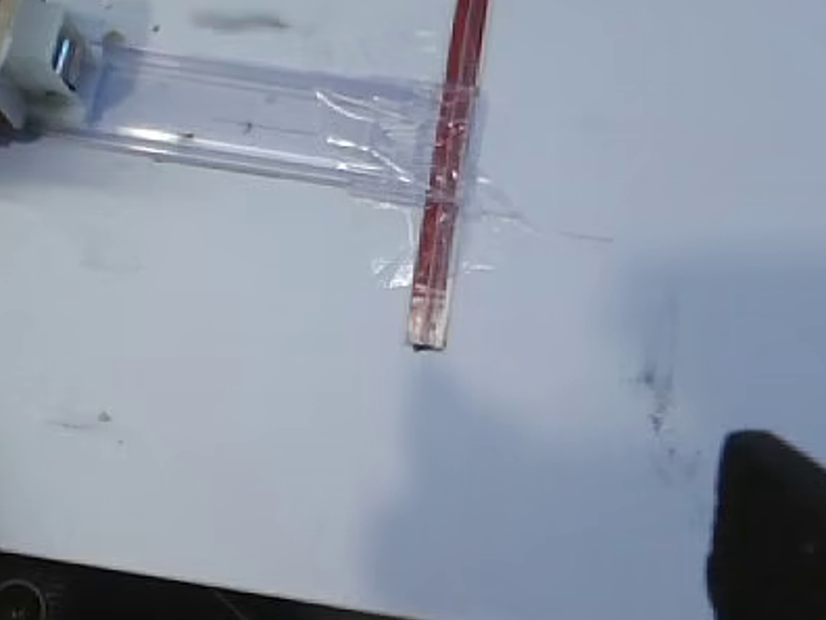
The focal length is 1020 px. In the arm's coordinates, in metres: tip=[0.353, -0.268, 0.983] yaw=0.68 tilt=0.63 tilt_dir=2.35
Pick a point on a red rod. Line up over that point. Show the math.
Red rod: pixel (462, 69)
Spot straight below the gripper: (391, 496)
Offset right in the image: about 0.024 m
Offset up in the image: about 0.136 m
Image right, in the arm's axes = (cos(yaw), sin(yaw)) = (cos(0.68), sin(0.68)) = (0.778, 0.629)
Image up, in the arm's axes = (-sin(yaw), cos(yaw)) = (-0.629, 0.778)
Move = offset right * image right + offset up * image up = 0.024 * (0.778, 0.629) + 0.136 * (-0.629, 0.778) = (-0.067, 0.121) m
Target = tip + move = (0.353, -0.268) + (-0.067, 0.121) = (0.286, -0.147) m
Length of the move = sqrt((-0.067)^2 + 0.121^2) = 0.138 m
Lined up before moving (within 0.02 m)? 0.138 >= 0.02, so no
